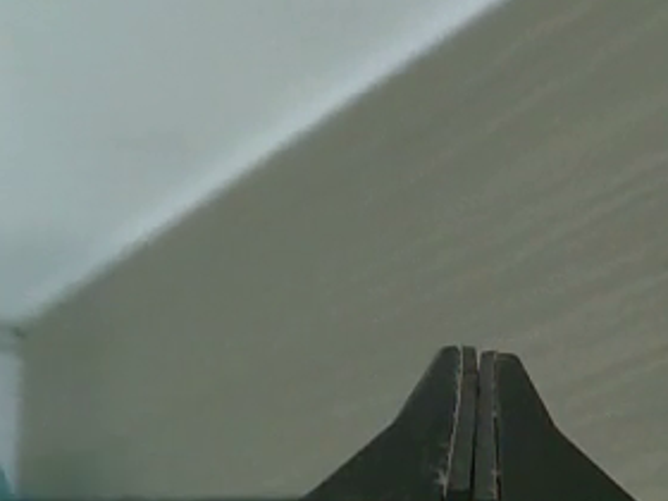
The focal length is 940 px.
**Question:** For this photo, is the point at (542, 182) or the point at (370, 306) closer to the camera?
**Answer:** Going with the point at (542, 182).

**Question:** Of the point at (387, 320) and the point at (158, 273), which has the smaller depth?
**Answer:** The point at (387, 320).

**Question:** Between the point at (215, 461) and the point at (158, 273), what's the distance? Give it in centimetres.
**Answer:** Estimated: 18.6 cm.

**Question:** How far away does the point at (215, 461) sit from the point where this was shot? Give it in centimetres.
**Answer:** I'd say 67.2 cm.

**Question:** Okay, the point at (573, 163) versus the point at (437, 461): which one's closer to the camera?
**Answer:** The point at (437, 461), I think.

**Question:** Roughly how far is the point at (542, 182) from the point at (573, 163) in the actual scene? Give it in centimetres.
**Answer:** I get 2.1 cm.

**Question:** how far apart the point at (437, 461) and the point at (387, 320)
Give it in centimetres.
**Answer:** The distance is about 46.7 cm.

